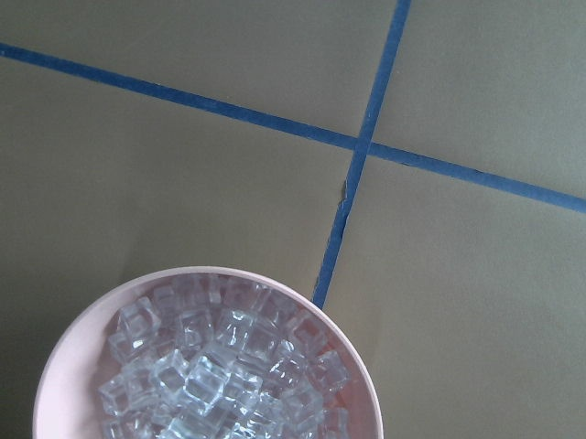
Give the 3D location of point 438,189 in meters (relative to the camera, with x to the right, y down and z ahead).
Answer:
(0.110, -0.022, 0.323)

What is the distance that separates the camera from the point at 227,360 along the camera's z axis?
0.273 meters

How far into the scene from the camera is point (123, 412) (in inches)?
11.17

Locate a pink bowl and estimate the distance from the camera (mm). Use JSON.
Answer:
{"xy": [74, 385], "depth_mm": 270}

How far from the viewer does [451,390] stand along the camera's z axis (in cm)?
33.3

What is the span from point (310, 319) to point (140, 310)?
0.369 feet

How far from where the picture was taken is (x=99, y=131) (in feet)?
1.088

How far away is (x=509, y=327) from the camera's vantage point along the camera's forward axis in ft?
1.077

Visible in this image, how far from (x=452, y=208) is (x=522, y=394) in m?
0.157

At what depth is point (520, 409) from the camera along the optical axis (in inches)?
13.05

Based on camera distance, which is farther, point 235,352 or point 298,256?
point 298,256

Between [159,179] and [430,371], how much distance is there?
0.856 feet

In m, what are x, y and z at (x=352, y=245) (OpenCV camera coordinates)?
(0.045, 0.021, 0.329)

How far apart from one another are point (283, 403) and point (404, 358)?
0.362ft

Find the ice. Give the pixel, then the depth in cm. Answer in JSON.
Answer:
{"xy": [221, 367], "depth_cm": 27.1}

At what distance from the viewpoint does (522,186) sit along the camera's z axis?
32.0 centimetres

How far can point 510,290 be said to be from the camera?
326mm
